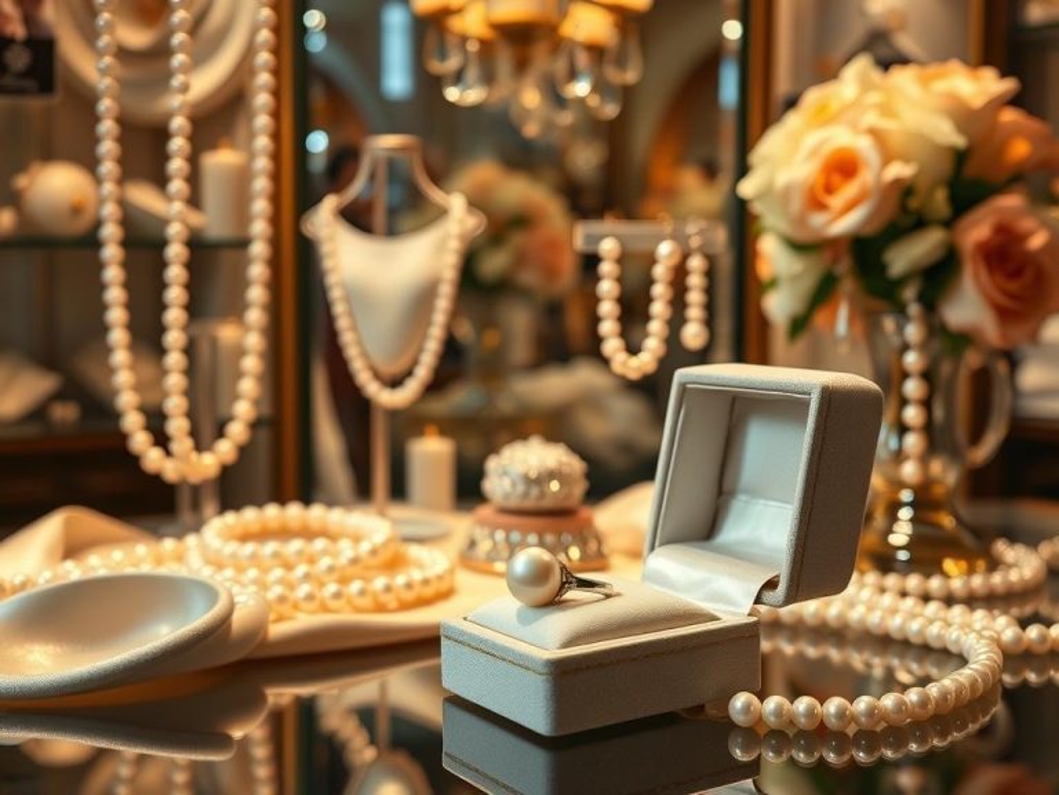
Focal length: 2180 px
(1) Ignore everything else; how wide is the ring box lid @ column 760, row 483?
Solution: 5.0 centimeters.
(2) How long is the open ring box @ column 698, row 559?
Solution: 9.0 centimeters.
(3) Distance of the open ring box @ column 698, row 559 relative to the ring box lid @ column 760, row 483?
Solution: 2.2 centimeters.
